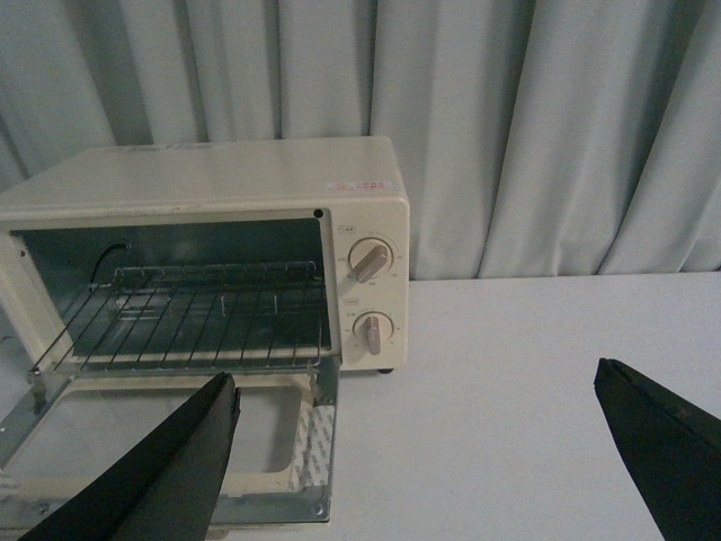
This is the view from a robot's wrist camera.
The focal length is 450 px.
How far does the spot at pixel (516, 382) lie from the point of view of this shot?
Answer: 0.461 metres.
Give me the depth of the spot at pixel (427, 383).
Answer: 0.462 metres.
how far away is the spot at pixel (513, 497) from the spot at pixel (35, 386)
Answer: 0.460 metres.
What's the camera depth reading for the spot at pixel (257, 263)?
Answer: 0.546 metres.
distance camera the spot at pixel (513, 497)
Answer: 0.354 metres.
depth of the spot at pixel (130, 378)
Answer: 0.431 metres.
